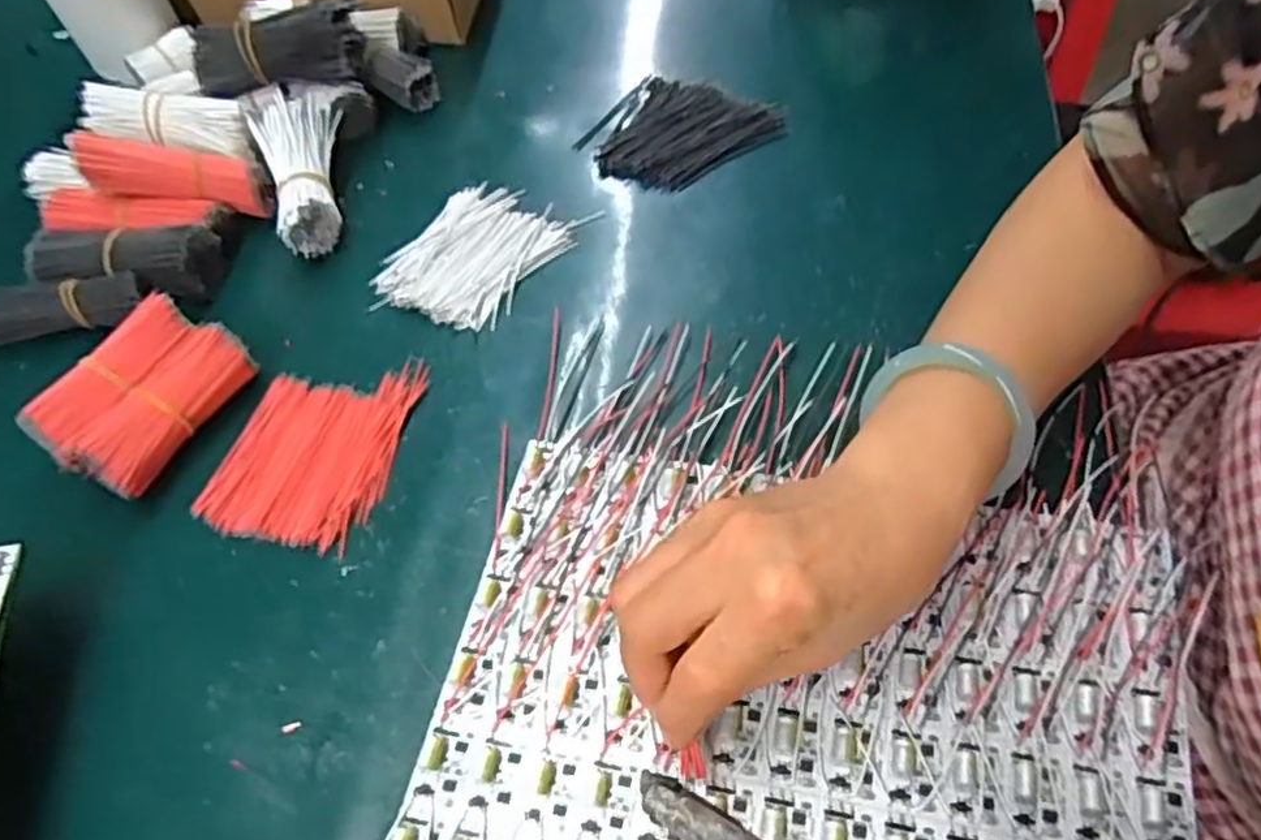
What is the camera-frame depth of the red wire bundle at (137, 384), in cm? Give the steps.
Edges: (211, 324), (65, 470)
Real size across the line of sight ≈ 10.0 cm
Size in the image = sqrt((211 - 65)^2 + (470 - 324)^2) = 206 px
Focal length ≈ 800 px
Depth = focal length * real size / size in the image = 800 * 10.0 / 206 = 38.8 cm
